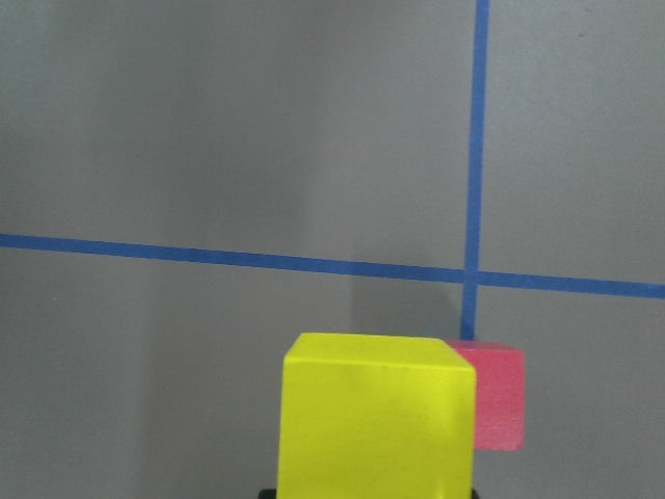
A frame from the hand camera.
Q1. What's the distance from my viewpoint to point (423, 276) (cm)? Format: JSON
A1. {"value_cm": 35.1}

Q2. depth of point (536, 343)
[cm] Format: JSON
A2. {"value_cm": 34.2}

Q3. Compute the norm of the vector from point (578, 442) to point (423, 276). [cm] Format: JSON
A3. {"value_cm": 15.6}

Q4. What is the distance between the camera and point (578, 442) (cm)? Format: JSON
A4. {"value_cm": 33.4}

Q5. Find the distance between point (97, 219) and the camera. [cm] Format: JSON
A5. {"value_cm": 37.1}

Q6. Guess how far point (636, 266) is from the lens. [cm] Format: JSON
A6. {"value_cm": 34.2}

